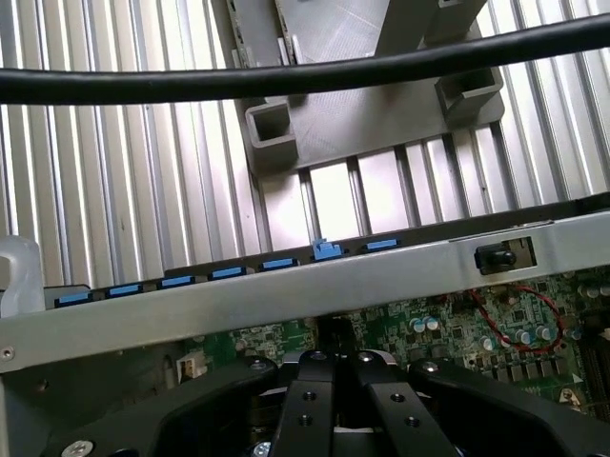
> Which of these is closer to the viewer: the point at <386, 413> or the point at <113, 330>?
point at <386, 413>
> Which of these is closer to the viewer: the point at <305, 267> or the point at <600, 141>?
point at <305, 267>
> Which of these is closer to the viewer: the point at <90, 160> or the point at <420, 276>?
point at <420, 276>
> What is the distance between the camera and the point at <362, 358>? Give it in meters.
0.118
